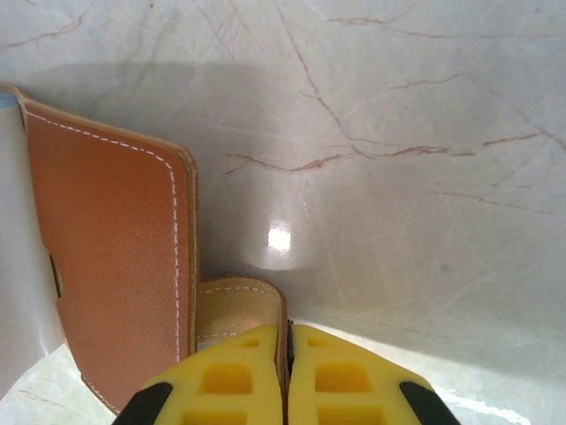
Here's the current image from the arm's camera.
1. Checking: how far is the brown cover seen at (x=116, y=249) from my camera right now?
about 0.090 m
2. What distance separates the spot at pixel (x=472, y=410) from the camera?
about 0.095 m
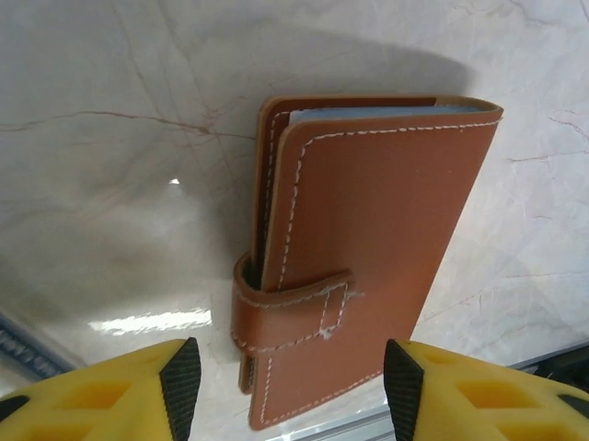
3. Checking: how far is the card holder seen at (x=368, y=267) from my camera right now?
about 0.101 m
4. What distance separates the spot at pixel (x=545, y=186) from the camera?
about 0.163 m
